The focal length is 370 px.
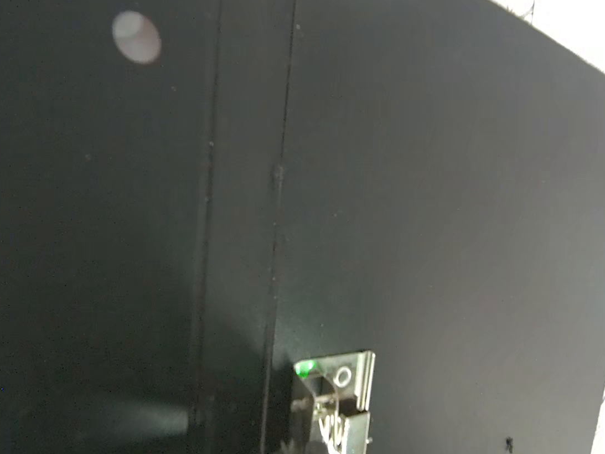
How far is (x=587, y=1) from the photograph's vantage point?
177mm

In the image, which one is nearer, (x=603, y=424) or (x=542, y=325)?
(x=542, y=325)

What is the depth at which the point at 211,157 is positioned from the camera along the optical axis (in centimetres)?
7.9

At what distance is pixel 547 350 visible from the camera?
181 millimetres

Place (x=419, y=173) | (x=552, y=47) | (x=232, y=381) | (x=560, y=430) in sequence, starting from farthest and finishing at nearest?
(x=560, y=430) > (x=552, y=47) > (x=419, y=173) > (x=232, y=381)

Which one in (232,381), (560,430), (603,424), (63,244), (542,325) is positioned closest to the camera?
(63,244)

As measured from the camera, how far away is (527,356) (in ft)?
0.557

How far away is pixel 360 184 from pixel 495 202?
0.069 m

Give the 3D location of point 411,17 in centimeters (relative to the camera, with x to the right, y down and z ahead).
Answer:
(3.1, -5.5, 10.8)

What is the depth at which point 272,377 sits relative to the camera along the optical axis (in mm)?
93

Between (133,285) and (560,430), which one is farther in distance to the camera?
(560,430)

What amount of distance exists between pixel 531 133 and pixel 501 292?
0.061 metres

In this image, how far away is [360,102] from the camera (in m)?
0.100

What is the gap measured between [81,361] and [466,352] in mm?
129

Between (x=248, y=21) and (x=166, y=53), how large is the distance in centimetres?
1.9

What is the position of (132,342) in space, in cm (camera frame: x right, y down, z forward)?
(-3.4, 2.2, 7.3)

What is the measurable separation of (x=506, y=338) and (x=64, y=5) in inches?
6.91

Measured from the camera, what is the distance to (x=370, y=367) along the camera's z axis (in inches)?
4.40

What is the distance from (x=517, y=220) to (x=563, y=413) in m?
0.133

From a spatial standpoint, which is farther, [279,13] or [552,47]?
[552,47]

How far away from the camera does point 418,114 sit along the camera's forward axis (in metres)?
0.112

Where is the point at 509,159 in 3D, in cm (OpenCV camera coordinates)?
(7.9, -2.4, 14.3)

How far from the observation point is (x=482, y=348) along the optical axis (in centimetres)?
14.6
